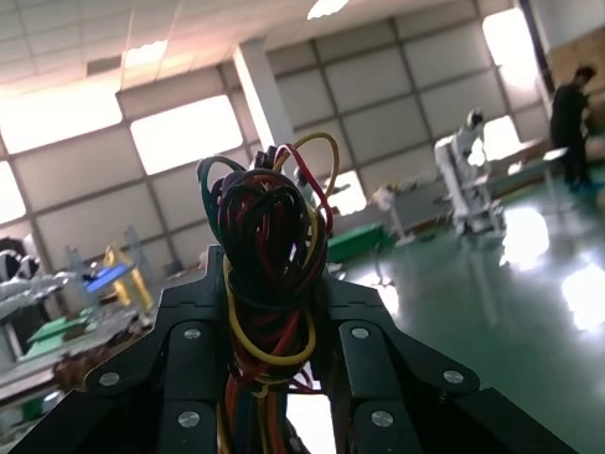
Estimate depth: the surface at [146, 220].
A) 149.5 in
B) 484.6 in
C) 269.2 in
C
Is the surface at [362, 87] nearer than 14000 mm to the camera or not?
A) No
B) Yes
B
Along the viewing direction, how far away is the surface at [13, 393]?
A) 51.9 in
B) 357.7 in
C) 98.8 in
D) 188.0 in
C
